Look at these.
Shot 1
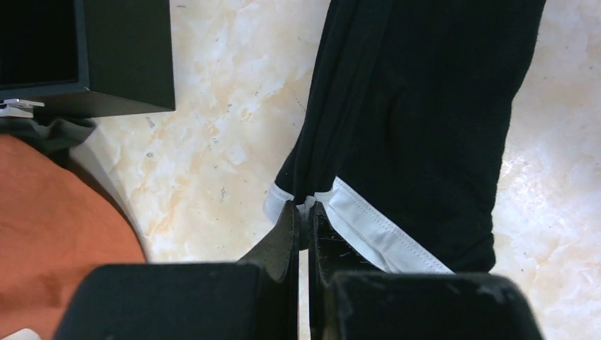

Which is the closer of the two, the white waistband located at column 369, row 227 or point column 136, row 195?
That would be the white waistband located at column 369, row 227.
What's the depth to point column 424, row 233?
Somewhere near 19.0 centimeters.
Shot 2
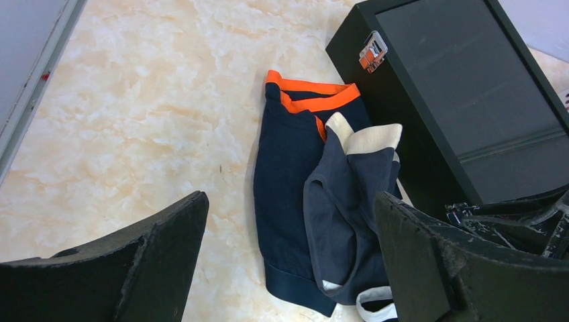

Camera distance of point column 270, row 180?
I'd say 34.8 centimeters.
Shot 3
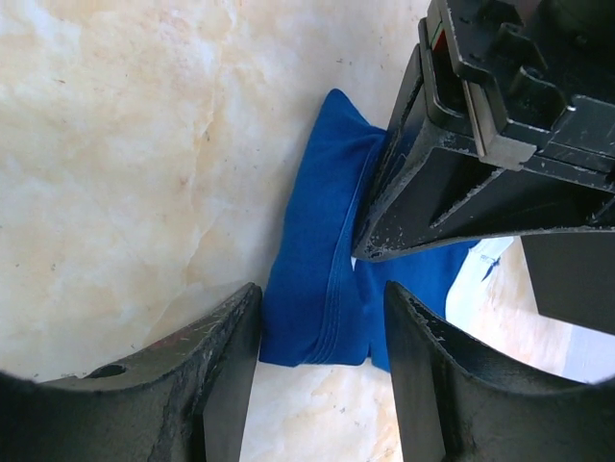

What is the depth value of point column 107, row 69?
Estimated at 10.9 centimeters.
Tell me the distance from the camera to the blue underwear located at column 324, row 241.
The blue underwear located at column 324, row 241 sits about 14.8 centimeters away.
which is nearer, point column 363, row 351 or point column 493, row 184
Closer: point column 493, row 184
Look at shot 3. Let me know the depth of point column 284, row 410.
Looks like 17.5 centimeters.
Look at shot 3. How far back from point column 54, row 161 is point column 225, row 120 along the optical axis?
Point column 225, row 120 is farther by 3.1 centimeters.
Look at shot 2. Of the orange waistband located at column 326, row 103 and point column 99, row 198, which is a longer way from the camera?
the orange waistband located at column 326, row 103
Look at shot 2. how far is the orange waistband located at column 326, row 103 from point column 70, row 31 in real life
Estimated: 33.3 centimeters.
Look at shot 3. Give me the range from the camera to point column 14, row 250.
Looks like 10.1 centimeters.
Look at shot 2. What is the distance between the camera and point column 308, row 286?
Somewhere near 33.2 centimeters.
